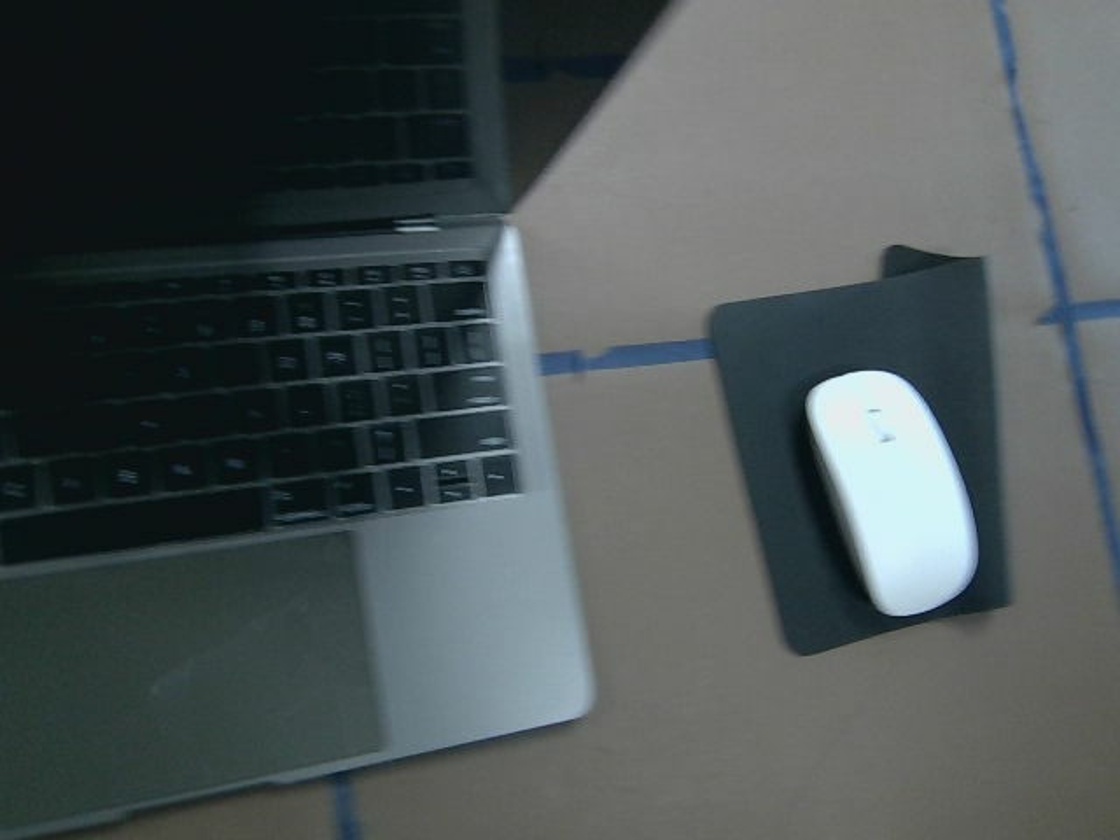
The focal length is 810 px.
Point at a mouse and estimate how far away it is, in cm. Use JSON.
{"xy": [888, 468], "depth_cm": 35.6}
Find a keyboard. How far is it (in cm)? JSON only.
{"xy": [177, 410], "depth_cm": 30.9}
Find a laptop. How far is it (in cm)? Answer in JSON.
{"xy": [286, 552], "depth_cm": 31.4}
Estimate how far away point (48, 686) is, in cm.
28.9
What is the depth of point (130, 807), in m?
0.29
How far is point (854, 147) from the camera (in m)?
0.41
